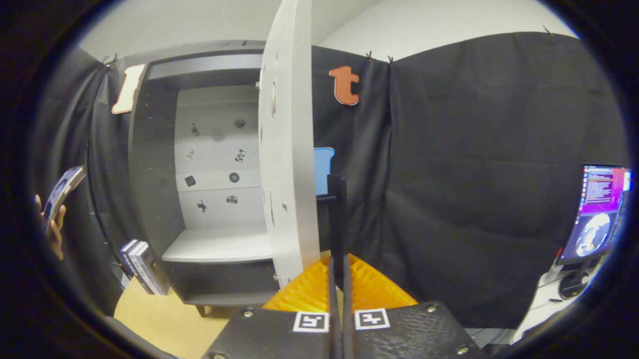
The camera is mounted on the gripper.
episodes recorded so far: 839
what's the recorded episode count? 839 episodes
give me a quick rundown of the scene Wrist or gripper view of a cabinet with its door open, standing by a light wood surface with dark curtains behind it. A lit screen is off to the right, and a hand holding something is at the left edge. The gripper with its orange parts is at the bottom.
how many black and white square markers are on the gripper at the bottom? two markers
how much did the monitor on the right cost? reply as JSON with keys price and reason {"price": null, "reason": "can't tell the cost from a photo"}
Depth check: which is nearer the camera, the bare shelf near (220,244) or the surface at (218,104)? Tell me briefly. The bare shelf near (220,244) is the nearer one.
